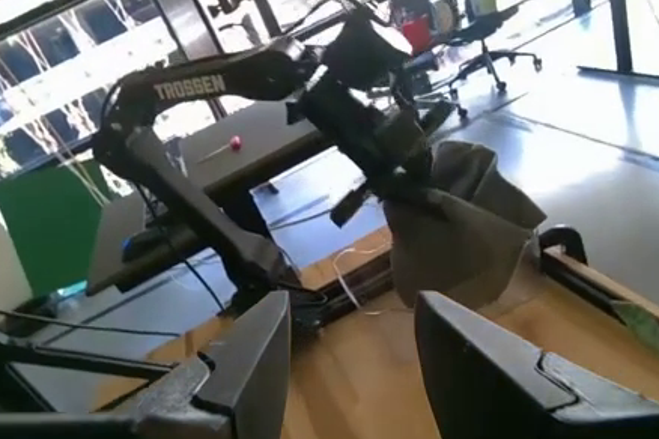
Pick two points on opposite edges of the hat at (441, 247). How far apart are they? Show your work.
Real size ≈ 20.8 cm
Edges: (397, 295), (506, 179)
Size in the image = √((506 − 397)² + (295 − 179)²) = 159 px
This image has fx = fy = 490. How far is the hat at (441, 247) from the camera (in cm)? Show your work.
Distance = focal length × real size ÷ size in the image = 490 × 20.8 ÷ 159 = 64.1 cm
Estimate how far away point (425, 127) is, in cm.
53.4
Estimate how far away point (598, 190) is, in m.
2.267
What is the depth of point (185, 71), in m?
0.569
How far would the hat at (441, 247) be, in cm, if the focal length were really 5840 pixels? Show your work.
Distance = focal length × real size ÷ size in the image = 5840 × 20.8 ÷ 159 = 764.0 cm
